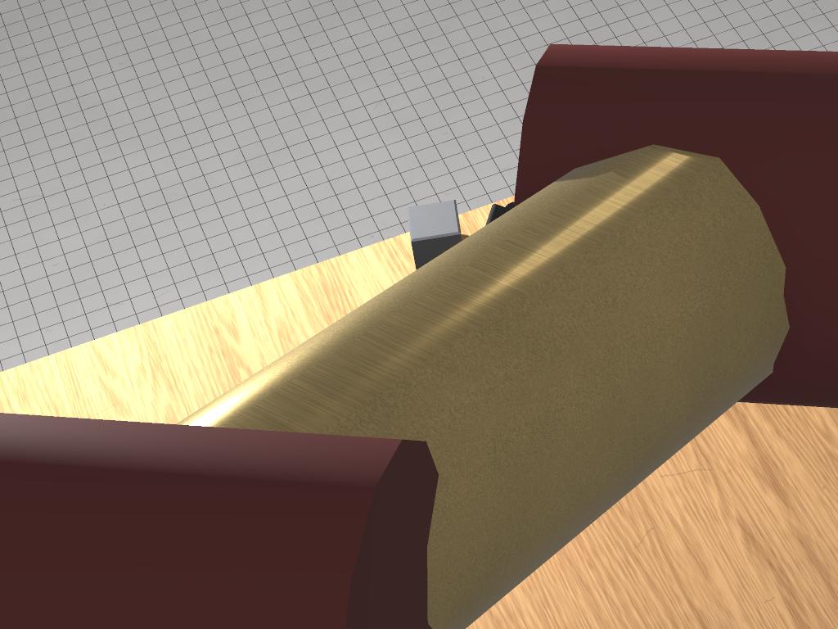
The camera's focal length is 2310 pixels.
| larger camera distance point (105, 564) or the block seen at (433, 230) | block seen at (433, 230) |
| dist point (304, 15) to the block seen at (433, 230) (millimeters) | 1243 |
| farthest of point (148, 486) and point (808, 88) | point (808, 88) |
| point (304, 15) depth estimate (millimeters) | 2378 |
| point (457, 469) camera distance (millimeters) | 535 |
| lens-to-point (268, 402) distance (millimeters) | 530 |
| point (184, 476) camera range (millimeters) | 481 |
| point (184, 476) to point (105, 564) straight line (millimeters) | 26 |
